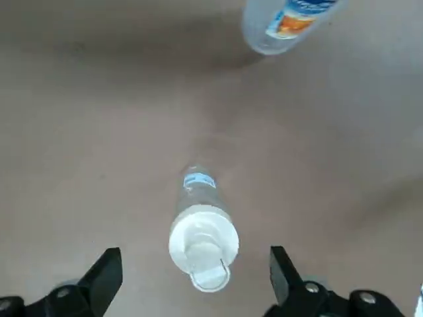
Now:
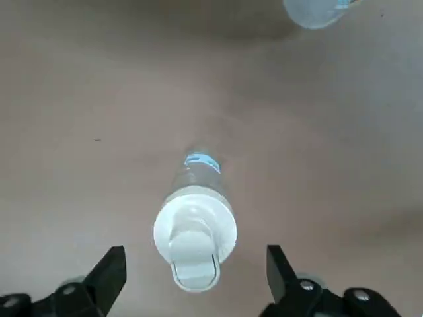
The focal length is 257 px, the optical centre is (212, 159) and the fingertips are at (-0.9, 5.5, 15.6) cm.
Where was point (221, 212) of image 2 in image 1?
[222, 224]
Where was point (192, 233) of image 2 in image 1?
[200, 245]
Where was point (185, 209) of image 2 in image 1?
[191, 226]
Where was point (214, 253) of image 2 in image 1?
[222, 257]
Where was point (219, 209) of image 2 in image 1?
[219, 221]
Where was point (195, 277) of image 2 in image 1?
[210, 279]
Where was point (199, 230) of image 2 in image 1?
[206, 242]
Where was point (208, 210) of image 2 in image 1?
[211, 223]
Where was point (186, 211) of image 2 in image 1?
[192, 227]
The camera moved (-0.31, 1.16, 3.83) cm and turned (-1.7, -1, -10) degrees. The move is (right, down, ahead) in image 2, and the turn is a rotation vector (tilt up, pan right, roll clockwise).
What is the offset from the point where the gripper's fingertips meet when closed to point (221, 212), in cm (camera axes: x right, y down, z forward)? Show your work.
Match in image 1: (222, 224)
Lens distortion: small
Corrected for the turn = (222, 224) rotated by (1.7, 1, 10) degrees = (216, 217)
Disparity in x = 216 - 221 = -5 px, too small to triangulate
Depth by eye ~ 17.8 cm
Right of the camera = (x - centre x) * depth / focal length = (221 - 212) * 17.8 / 257 = 0.6 cm
Down from the camera = (y - centre y) * depth / focal length = (212 - 159) * 17.8 / 257 = 3.7 cm
From the fingertips = (right, down, depth) - fingertips = (0.6, 3.7, 17.8) - (-0.9, 5.5, 15.6) = (1.5, -1.8, 2.2) cm
Between the fingers? no
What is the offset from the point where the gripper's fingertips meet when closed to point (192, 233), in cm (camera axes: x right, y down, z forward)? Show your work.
Match in image 1: (200, 245)
Lens distortion: small
Corrected for the turn = (200, 245) rotated by (1.7, 1, 10) degrees = (191, 234)
Disparity in x = 191 - 192 = -1 px, too small to triangulate
Depth by eye ~ 14.1 cm
Right of the camera = (x - centre x) * depth / focal length = (192 - 212) * 14.1 / 257 = -1.1 cm
Down from the camera = (y - centre y) * depth / focal length = (233 - 159) * 14.1 / 257 = 4.1 cm
From the fingertips = (right, down, depth) - fingertips = (-1.1, 4.1, 14.1) - (-0.9, 5.5, 15.6) = (-0.2, -1.4, -1.5) cm
Between the fingers? maybe
